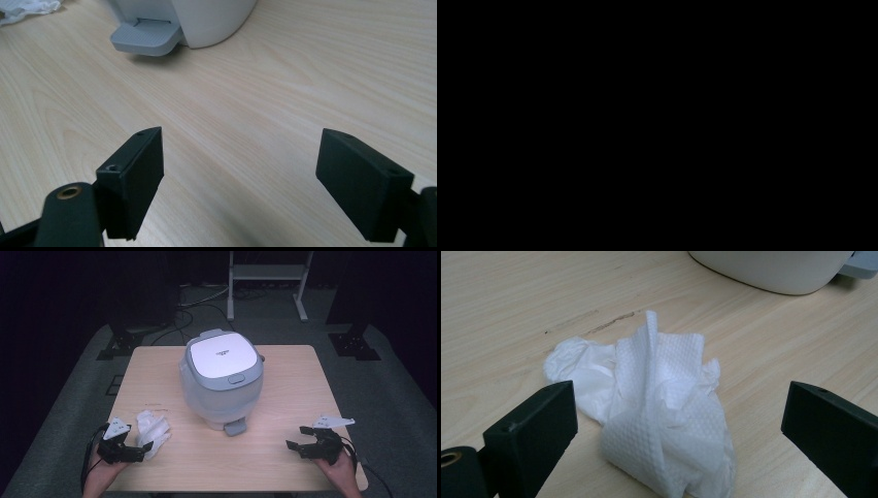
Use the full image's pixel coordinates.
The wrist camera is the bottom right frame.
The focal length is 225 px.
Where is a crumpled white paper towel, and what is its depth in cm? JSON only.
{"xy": [663, 410], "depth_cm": 14.4}
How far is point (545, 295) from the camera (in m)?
0.245
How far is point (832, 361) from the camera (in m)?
0.195
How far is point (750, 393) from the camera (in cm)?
17.9
